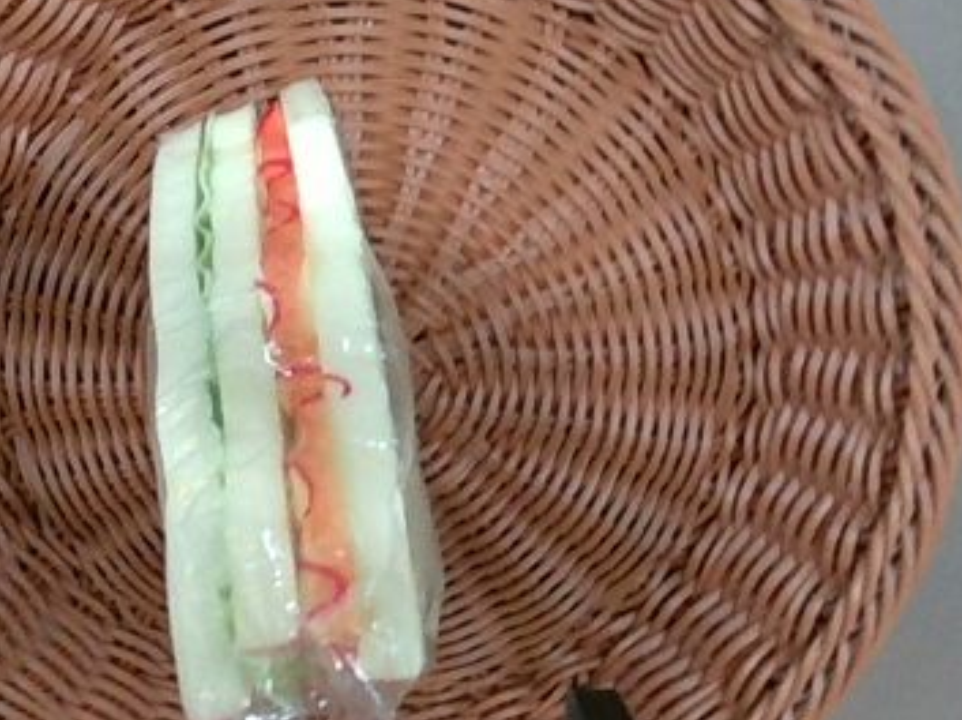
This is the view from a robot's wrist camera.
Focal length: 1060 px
1. Horizontally in the image, which side of the basket @ 690,246 is the gripper on?
left
2. Someone wants to drag the basket @ 690,246 to the sandwich. Do they drag it right or left in the picture?
left
3. Should the sandwich go down or up in the frame in order to reach the basket @ 690,246?
up
